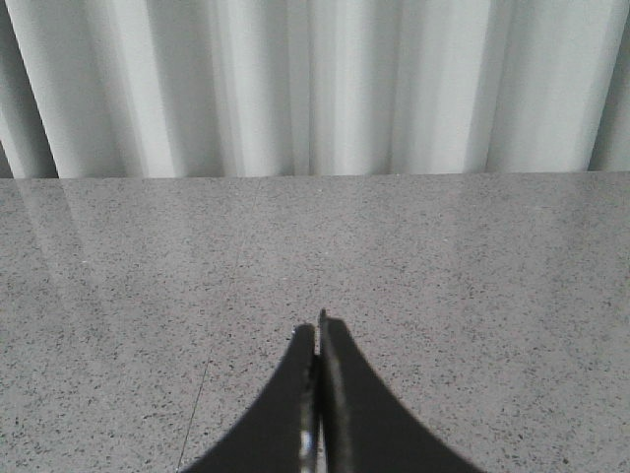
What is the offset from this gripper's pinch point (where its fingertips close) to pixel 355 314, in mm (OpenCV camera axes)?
(35, 45, 300)

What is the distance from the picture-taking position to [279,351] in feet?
1.252

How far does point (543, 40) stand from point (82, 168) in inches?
24.55

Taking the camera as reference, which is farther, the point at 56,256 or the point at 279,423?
the point at 56,256

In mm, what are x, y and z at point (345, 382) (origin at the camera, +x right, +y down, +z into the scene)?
(6, 27, 85)

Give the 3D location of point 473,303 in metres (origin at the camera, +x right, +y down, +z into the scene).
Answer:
(0.142, 0.068, 0.427)

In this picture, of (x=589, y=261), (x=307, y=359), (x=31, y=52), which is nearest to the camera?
(x=307, y=359)

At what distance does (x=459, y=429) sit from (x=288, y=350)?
0.266 meters

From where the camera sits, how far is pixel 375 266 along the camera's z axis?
47.7cm

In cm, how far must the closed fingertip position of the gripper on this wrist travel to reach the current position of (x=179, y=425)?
25.0

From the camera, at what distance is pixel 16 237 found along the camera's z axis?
0.536 m

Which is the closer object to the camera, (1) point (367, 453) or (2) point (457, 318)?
(1) point (367, 453)

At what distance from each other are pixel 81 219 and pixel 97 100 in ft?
0.579

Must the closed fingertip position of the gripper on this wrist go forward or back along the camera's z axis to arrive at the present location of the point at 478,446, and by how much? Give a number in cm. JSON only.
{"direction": "forward", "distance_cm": 19.1}

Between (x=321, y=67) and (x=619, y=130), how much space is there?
0.408m

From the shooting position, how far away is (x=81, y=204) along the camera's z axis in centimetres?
60.2

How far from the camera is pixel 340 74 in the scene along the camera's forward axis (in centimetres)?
60.7

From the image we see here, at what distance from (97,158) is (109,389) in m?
0.418

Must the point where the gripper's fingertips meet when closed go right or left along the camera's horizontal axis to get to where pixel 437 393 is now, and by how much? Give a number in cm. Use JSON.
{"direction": "right", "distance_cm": 8.6}

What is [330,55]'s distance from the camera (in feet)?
1.972

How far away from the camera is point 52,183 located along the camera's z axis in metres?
0.655

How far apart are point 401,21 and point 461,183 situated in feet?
0.706

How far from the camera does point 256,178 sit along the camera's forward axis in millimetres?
658

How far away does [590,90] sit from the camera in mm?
612

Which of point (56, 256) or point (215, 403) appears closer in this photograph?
point (215, 403)

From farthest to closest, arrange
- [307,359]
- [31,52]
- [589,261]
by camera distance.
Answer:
[31,52] > [589,261] > [307,359]

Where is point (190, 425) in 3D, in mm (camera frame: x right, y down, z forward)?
(-81, 133, 326)
